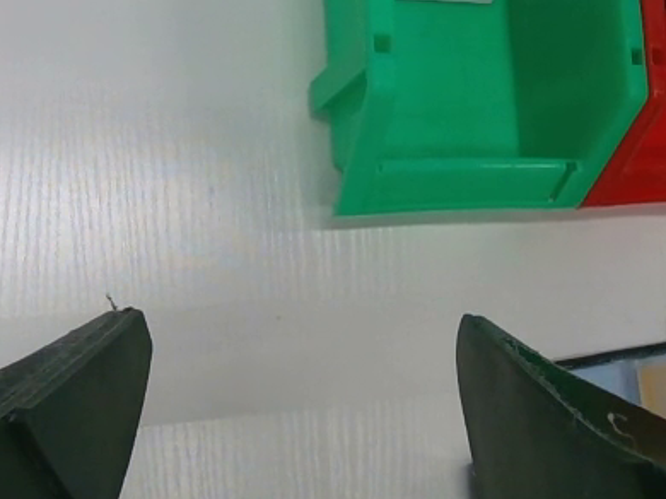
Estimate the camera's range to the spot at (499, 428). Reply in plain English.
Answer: Relative to the camera, the spot at (499, 428) sits at a depth of 11.1 centimeters.
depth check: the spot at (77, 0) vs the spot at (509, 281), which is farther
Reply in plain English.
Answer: Between the spot at (77, 0) and the spot at (509, 281), the greater distance from the camera belongs to the spot at (509, 281).
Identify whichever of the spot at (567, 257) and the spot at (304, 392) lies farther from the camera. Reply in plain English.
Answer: Ranking the spot at (567, 257) and the spot at (304, 392) by depth, the farther comes out as the spot at (567, 257).
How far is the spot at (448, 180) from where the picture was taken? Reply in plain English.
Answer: The camera sees the spot at (448, 180) at a depth of 28.1 centimeters.
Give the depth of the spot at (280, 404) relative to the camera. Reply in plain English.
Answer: The camera's distance to the spot at (280, 404) comes out to 29.4 centimeters.
